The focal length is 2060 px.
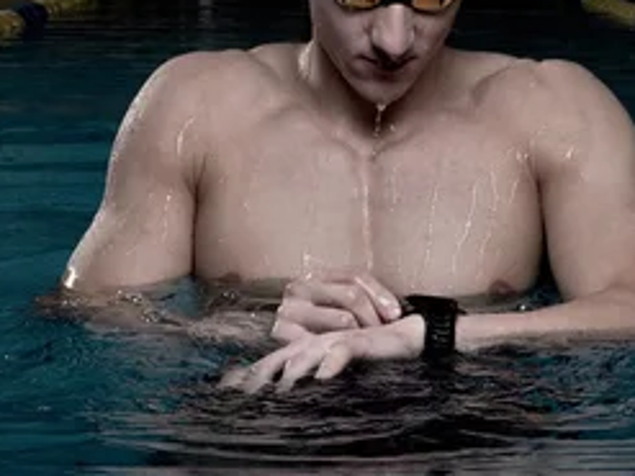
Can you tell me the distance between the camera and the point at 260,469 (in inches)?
101

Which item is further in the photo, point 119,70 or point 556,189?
point 119,70

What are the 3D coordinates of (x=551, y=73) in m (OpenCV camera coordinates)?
(0.37, -0.26, 3.22)

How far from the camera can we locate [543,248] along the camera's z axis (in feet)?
10.7

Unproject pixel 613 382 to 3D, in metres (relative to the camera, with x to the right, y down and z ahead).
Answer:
(0.42, 0.21, 2.95)

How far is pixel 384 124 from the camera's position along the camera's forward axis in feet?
10.5

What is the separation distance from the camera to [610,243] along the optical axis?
3.06 metres

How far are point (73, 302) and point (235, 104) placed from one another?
0.40 m

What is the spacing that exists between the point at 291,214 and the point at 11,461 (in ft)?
2.17

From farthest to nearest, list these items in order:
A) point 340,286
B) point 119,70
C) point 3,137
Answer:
point 119,70 > point 3,137 > point 340,286

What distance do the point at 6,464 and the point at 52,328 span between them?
0.52 metres

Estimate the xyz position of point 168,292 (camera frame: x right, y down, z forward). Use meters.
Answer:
(-0.23, 0.08, 3.16)

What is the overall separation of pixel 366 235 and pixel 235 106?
29 cm

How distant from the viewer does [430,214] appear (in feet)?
10.4

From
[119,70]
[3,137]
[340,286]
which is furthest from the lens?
[119,70]

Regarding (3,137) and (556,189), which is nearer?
(556,189)

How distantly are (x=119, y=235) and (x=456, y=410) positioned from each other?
2.17 feet

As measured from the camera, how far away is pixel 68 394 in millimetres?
3044

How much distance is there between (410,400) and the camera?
276cm

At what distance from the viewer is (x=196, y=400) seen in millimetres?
2858

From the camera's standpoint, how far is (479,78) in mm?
3262

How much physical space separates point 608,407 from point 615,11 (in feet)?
39.0

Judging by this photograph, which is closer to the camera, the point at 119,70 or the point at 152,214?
the point at 152,214
